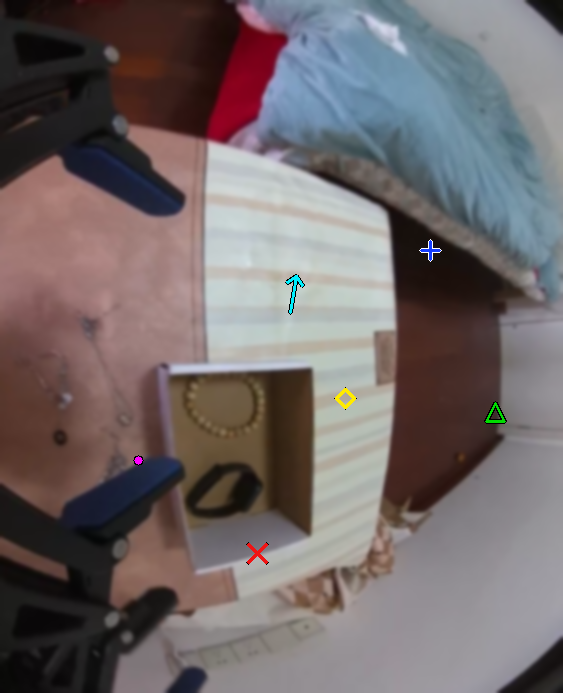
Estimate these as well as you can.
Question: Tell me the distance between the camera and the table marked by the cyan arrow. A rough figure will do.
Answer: 328 mm, roughly.

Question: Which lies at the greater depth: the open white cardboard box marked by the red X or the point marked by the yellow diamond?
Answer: My answer is the point marked by the yellow diamond.

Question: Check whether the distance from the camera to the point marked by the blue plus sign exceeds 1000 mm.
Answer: Yes.

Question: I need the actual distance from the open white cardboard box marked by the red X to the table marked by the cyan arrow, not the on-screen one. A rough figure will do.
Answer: Somewhere around 293 mm.

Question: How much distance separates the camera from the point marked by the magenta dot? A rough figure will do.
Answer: I'd estimate 236 mm.

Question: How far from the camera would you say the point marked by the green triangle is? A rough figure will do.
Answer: Approximately 1797 mm.

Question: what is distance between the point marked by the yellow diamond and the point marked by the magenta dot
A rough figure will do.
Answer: Close to 250 mm.

